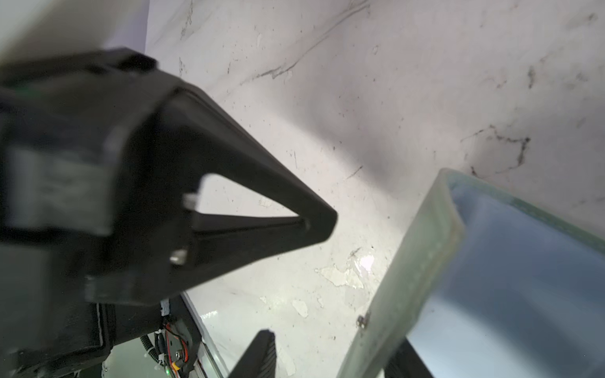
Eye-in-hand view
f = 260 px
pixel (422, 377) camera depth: 6.7 centimeters
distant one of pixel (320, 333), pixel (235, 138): pixel (320, 333)
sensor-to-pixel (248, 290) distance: 24.6 centimeters
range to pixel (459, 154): 11.8 centimeters
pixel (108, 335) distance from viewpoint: 31.8 centimeters
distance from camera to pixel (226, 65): 27.5 centimeters
